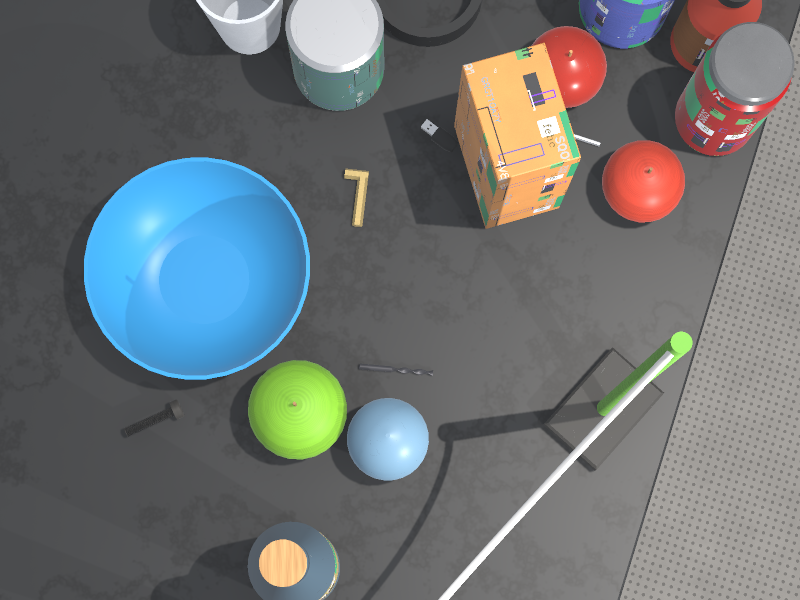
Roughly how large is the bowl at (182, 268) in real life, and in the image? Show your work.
Physical size: about 17.2 cm
Endpoints: (84, 268), (309, 268)
Size in pixels = 309 - 84 = 225 px
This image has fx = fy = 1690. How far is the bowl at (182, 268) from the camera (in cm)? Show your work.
Distance from the camera = focal length * physical size / size in pixels = 1690 * 17.2 / 225 = 129.2 cm
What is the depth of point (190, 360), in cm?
130.7
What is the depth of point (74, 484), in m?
1.315
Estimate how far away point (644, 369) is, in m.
1.068
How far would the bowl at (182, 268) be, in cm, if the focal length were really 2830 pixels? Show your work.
Distance from the camera = focal length * physical size / size in pixels = 2830 * 17.2 / 225 = 216.3 cm
